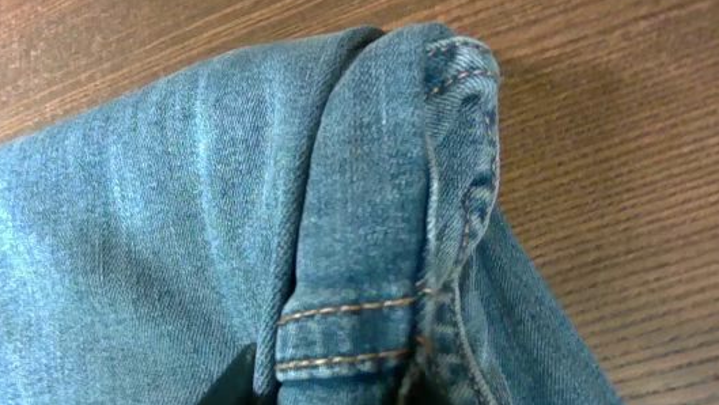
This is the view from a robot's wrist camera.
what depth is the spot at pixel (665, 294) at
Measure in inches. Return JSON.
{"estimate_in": 4.2}
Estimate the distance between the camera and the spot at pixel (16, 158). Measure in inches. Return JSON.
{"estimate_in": 5.5}
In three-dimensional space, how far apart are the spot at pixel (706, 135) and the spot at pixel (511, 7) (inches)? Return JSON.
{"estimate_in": 2.3}
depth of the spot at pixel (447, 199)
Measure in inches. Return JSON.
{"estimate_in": 3.3}
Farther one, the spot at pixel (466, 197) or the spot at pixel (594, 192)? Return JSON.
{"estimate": "spot at pixel (594, 192)"}
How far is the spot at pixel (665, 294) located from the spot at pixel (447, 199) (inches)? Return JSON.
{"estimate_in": 2.5}
